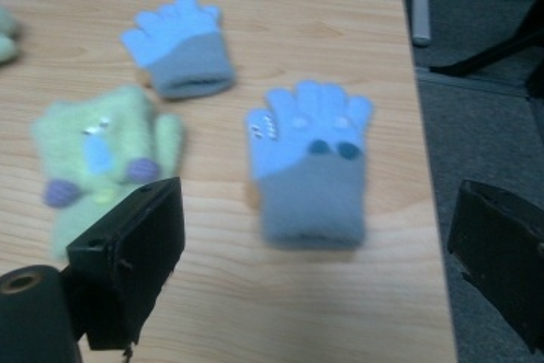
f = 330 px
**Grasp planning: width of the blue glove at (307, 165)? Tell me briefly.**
My estimate is 0.070 m.

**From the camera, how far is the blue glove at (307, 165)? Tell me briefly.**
It's about 0.197 m away.

